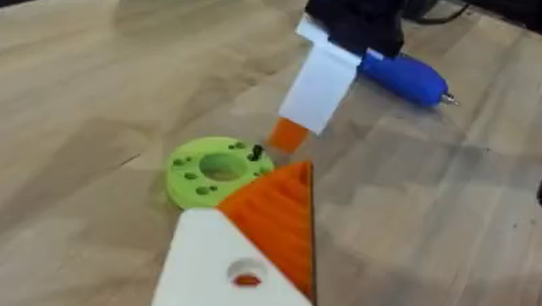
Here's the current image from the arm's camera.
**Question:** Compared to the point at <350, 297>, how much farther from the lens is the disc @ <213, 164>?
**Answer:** 8.1 centimeters

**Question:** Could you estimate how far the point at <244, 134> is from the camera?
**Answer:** 49.2 centimeters

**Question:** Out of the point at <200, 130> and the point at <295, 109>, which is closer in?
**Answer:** the point at <295, 109>

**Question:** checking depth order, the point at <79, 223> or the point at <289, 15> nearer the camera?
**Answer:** the point at <79, 223>

